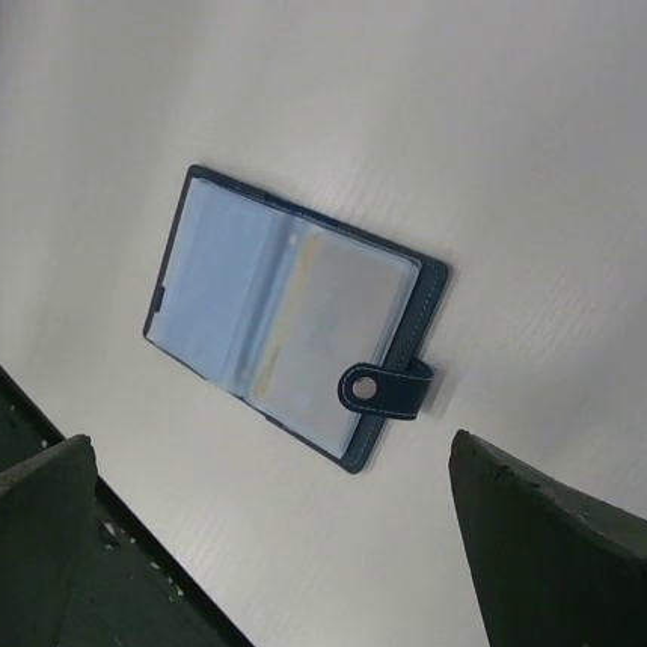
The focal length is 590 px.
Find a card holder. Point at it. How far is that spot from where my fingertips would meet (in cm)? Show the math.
Where the fingertips would meet: pixel (274, 447), depth ≈ 14.9 cm
Card holder: pixel (281, 302), depth ≈ 29.0 cm
Ahead = object depth - fingertip depth = 29.0 - 14.9 = 14.1 cm
Right of the fingertips ≈ 0.0 cm
Down from the fingertips ≈ -5.2 cm
Straight-line distance = √(ahead² + right² + down²) = √(14.1² + 0.0² + (-5.2)²) = 15.0 cm
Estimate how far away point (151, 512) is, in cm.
35.8
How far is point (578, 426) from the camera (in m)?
0.225
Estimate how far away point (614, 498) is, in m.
0.220
